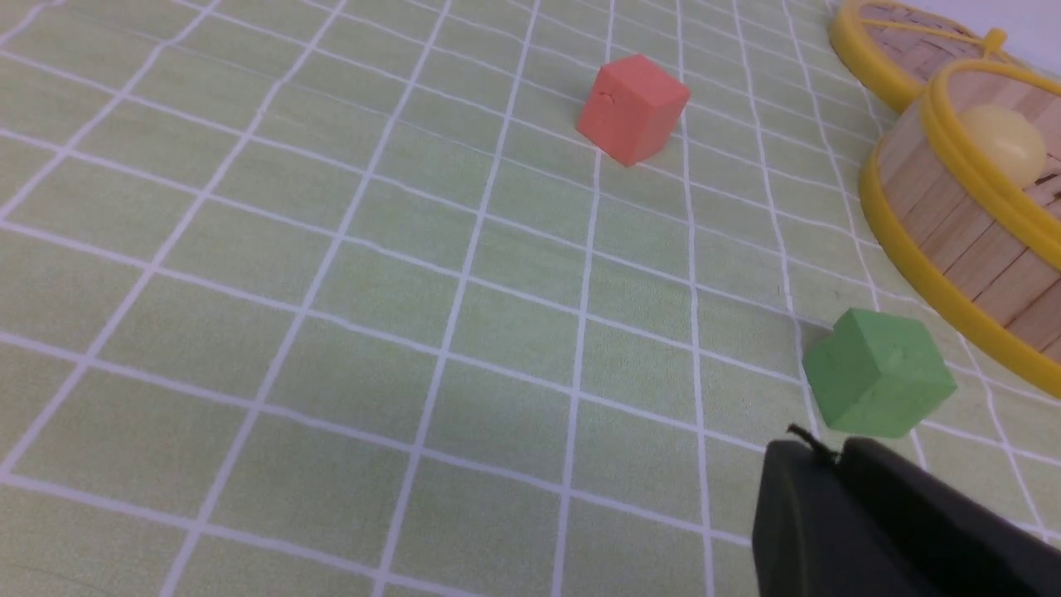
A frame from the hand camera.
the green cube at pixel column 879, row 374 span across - 5.3 cm.
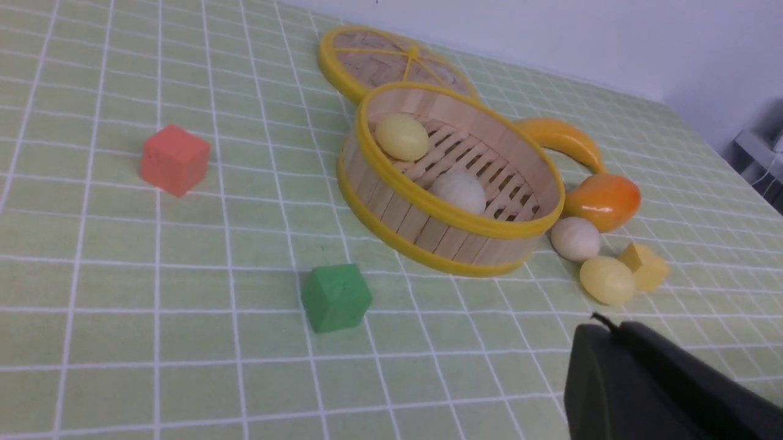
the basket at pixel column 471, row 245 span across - 19.3 cm.
